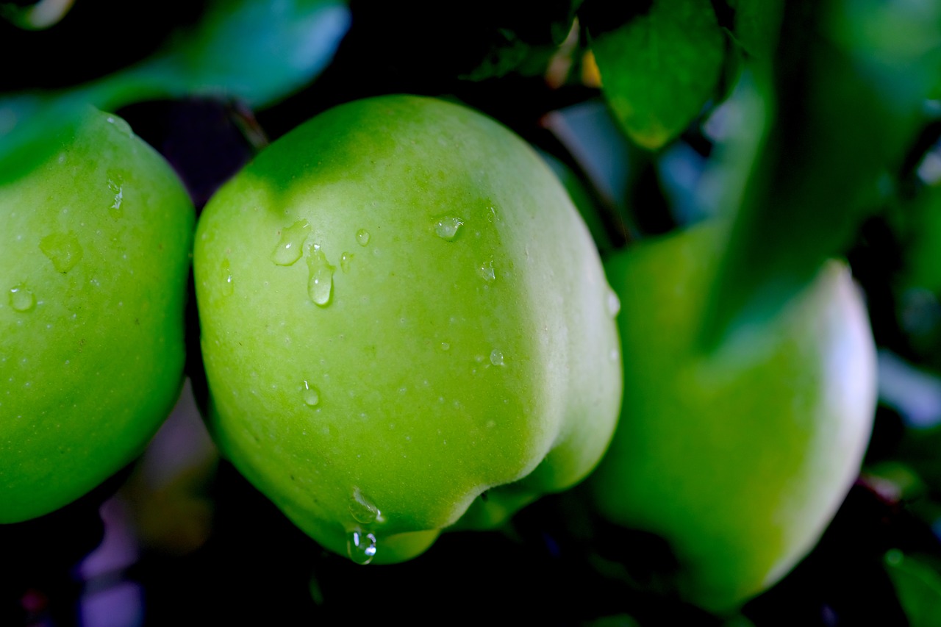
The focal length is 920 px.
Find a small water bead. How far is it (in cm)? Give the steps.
Position in the image: (319, 276)
Edges: (315, 244), (323, 306)
Size in pixels = √((323 − 315)² + (306 − 244)²) = 63 px
Actual size ≈ 1.0 cm
Distance = focal length × actual size / size in pixels = 920 × 1.0 / 63 = 14.6 cm
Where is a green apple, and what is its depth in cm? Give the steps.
Position in the image: (405, 325)
Edges: (337, 107), (464, 525)
Size in pixels = √((464 − 337)² + (525 − 107)²) = 437 px
Actual size ≈ 7.5 cm
Distance = focal length × actual size / size in pixels = 920 × 7.5 / 437 = 15.8 cm
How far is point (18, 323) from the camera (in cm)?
14.8
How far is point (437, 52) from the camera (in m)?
0.186
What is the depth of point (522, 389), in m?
0.154
